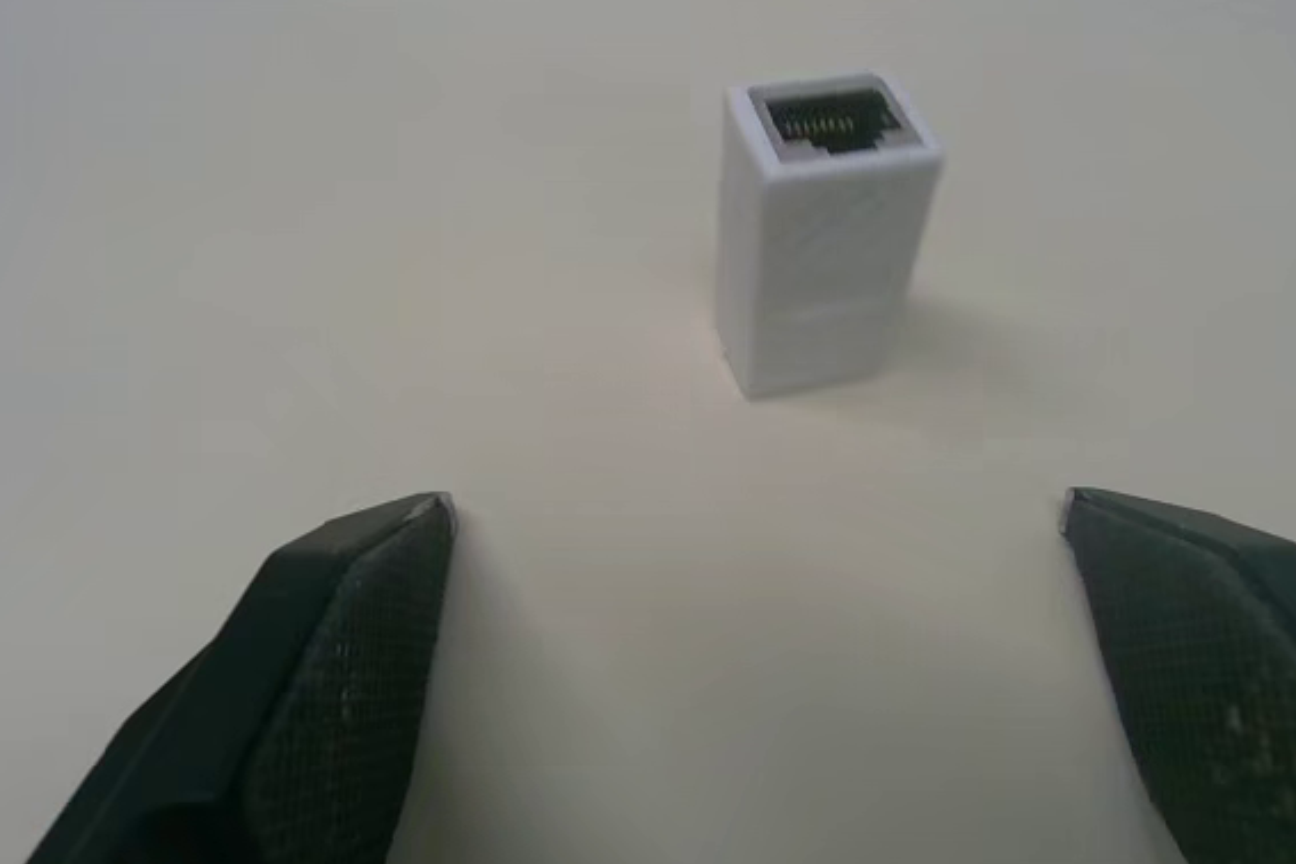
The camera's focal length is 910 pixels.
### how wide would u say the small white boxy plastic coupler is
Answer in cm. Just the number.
2.3

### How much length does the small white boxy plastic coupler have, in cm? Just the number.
3.7

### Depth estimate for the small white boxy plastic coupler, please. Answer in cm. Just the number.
9.6

